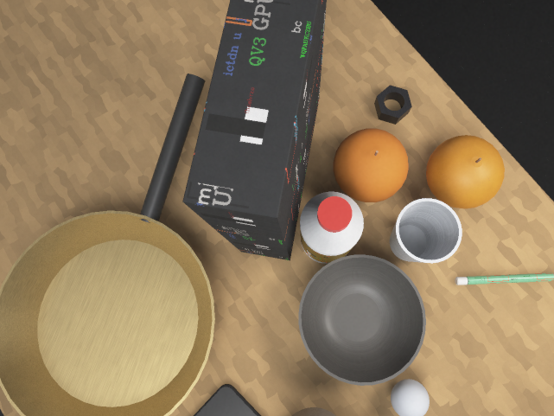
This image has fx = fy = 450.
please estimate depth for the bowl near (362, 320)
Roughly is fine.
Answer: 51 cm
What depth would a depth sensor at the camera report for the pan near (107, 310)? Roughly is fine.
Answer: 53 cm
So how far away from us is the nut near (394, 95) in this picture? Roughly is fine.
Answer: 56 cm
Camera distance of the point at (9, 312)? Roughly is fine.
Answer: 51 cm
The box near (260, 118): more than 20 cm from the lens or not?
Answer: Yep
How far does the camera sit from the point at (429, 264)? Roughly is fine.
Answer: 52 cm
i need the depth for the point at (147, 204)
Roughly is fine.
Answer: 51 cm
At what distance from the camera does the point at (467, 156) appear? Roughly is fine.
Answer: 47 cm
